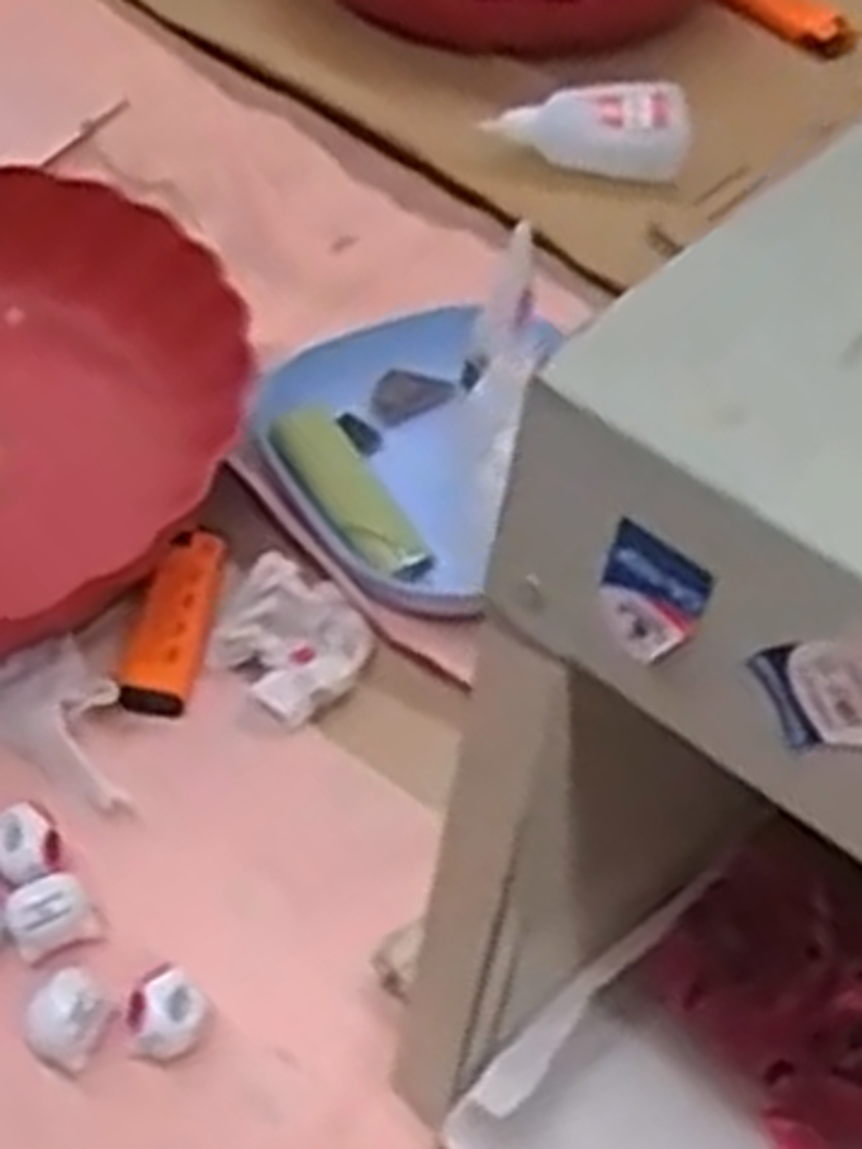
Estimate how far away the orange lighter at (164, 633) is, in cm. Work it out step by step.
Edges: (206, 529), (140, 714)
Real size: about 6.7 cm
Size in pixels = sqrt((206 - 140)^2 + (714 - 529)^2) = 196 px
Focal length: about 1810 px
Distance = focal length * real size / size in pixels = 1810 * 6.7 / 196 = 61.9 cm
